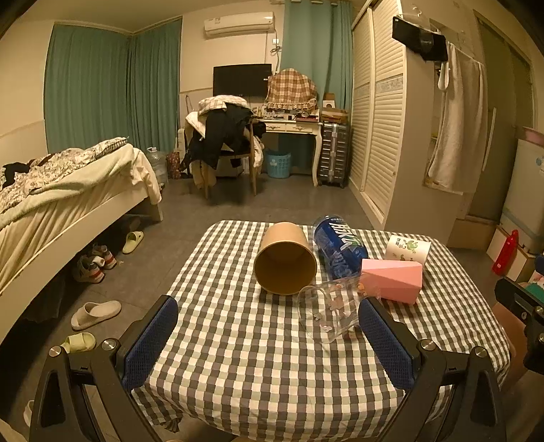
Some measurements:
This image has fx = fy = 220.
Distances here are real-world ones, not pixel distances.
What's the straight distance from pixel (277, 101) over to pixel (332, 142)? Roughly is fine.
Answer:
Best guess: 0.8 m.
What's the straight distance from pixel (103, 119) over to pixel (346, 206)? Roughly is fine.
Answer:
Best guess: 3.3 m.
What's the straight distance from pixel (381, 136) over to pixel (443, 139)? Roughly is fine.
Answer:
Best guess: 0.6 m.
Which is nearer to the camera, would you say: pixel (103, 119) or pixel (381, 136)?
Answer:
Pixel (381, 136) is closer to the camera.
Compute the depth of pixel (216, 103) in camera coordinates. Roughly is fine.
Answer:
Looks like 1.5 m.
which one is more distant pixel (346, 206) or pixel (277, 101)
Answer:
I'd go with pixel (277, 101).
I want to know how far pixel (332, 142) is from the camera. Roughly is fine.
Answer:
Looks like 2.2 m.
